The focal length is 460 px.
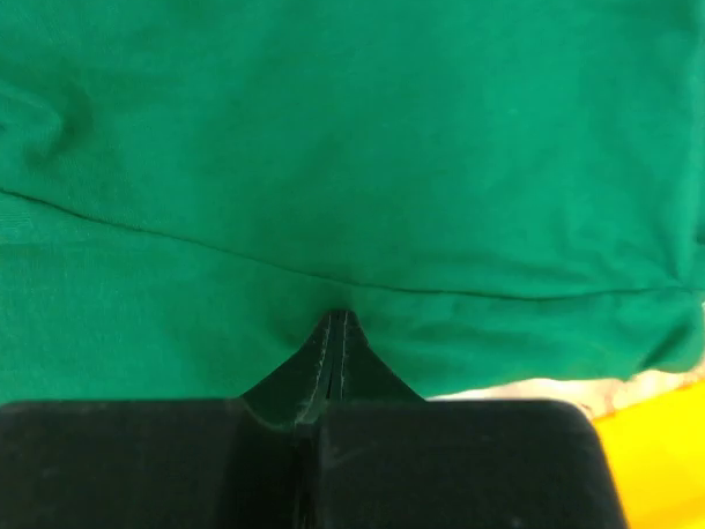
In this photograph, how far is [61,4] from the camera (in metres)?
0.10

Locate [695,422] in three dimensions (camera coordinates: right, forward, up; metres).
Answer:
(0.170, 0.221, -0.078)

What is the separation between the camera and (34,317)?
13.4 centimetres

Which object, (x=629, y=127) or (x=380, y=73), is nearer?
(x=380, y=73)

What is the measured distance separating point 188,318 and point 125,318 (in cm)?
1.9

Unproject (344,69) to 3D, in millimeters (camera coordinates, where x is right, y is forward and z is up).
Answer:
(-2, 123, 53)

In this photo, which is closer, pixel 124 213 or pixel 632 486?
pixel 124 213

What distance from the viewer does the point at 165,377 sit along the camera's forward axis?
0.15m

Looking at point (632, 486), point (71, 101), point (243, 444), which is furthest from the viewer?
point (632, 486)

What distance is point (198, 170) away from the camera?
127mm

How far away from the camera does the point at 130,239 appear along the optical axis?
0.13 meters

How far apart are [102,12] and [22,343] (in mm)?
97

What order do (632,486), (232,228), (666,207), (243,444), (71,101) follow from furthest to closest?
(632,486) > (666,207) > (232,228) > (71,101) > (243,444)

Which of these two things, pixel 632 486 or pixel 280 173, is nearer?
pixel 280 173

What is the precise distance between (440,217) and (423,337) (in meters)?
0.04

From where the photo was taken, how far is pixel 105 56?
111 mm

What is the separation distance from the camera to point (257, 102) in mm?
123

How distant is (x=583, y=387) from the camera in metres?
0.20

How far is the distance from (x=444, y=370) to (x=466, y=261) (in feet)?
0.14

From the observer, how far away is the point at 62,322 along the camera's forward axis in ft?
0.45

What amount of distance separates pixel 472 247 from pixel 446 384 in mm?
54

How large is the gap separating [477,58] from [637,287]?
10.9 centimetres

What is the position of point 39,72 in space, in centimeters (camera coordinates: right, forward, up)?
(-7.6, 11.0, 4.7)
